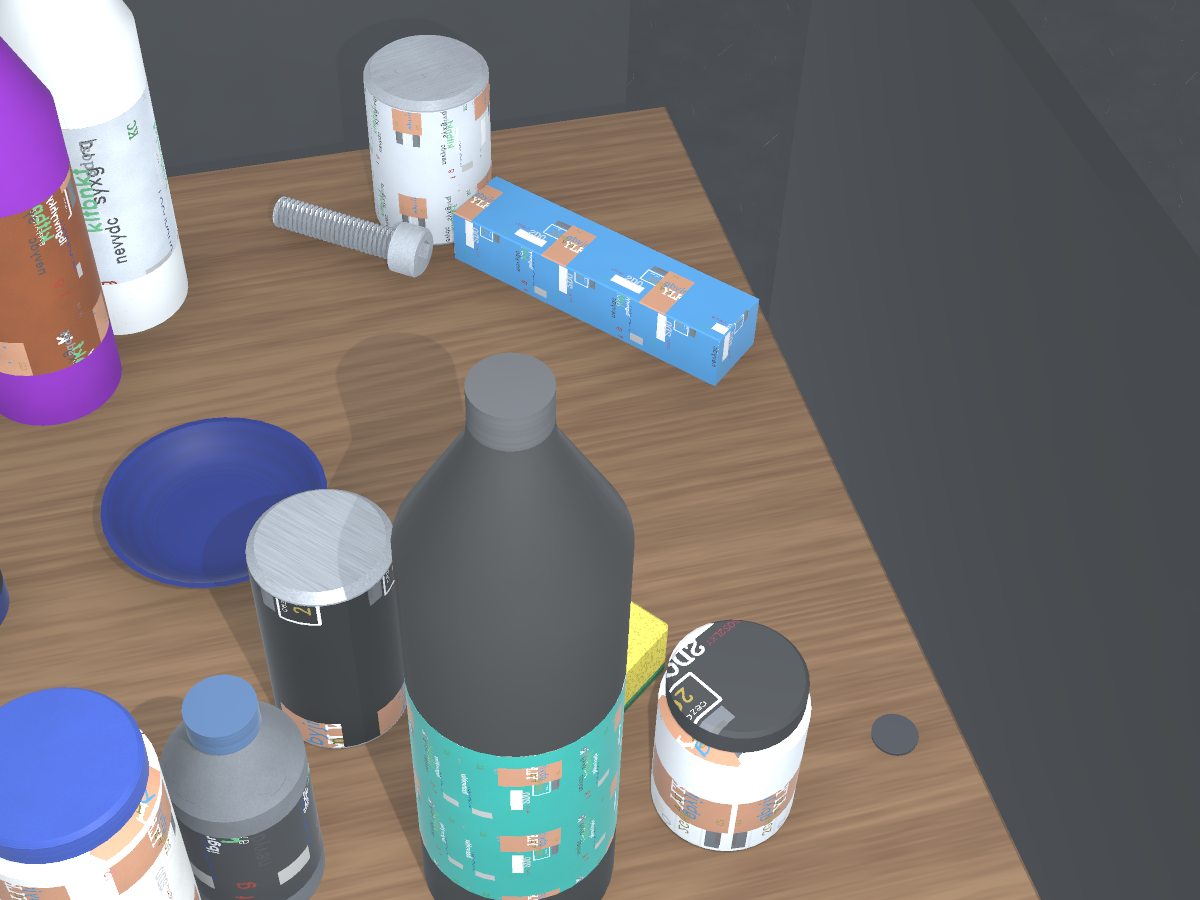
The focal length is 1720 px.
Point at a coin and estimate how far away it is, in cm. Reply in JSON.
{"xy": [894, 734], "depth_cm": 84.0}
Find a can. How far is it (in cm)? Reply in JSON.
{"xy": [427, 130], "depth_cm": 100.3}
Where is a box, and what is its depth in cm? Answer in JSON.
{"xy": [606, 279], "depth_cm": 100.2}
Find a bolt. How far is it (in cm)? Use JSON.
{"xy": [359, 234], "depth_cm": 104.7}
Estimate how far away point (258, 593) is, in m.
0.754
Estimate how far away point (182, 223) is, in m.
1.082
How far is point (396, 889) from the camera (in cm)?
78.0
